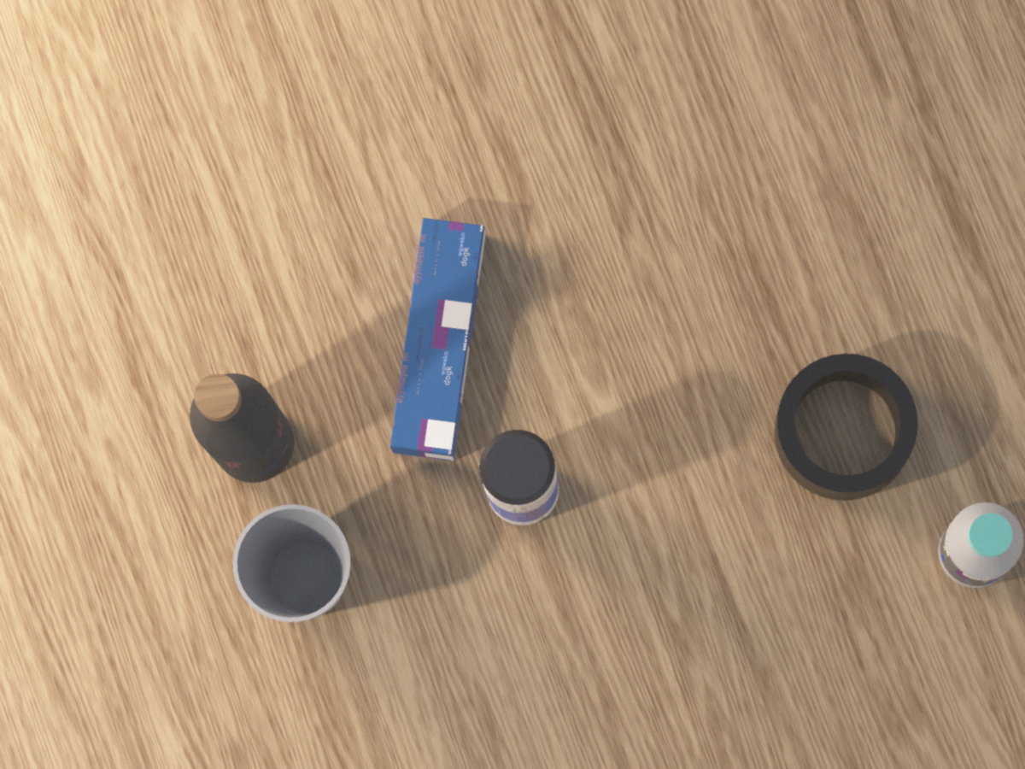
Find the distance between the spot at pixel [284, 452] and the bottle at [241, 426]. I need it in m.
About 0.13 m apart.
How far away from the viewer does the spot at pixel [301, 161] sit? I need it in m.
The camera is 2.57 m from the spot at pixel [301, 161].
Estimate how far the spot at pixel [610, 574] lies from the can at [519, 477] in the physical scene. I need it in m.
0.16 m or so.
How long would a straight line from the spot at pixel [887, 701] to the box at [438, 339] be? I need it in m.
Straight line: 0.42 m.
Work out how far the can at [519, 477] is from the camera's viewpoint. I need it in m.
It's roughly 2.39 m from the lens.
